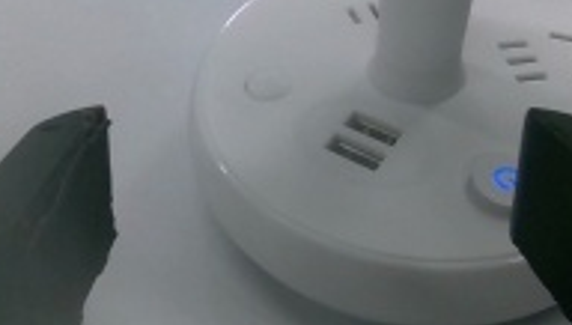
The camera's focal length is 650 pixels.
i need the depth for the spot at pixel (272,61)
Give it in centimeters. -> 17.2cm
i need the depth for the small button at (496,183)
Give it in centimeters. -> 14.0cm
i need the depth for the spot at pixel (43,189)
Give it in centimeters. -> 7.8cm
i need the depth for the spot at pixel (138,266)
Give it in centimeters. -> 16.7cm
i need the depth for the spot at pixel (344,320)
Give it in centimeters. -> 15.5cm
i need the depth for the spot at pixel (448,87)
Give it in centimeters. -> 15.8cm
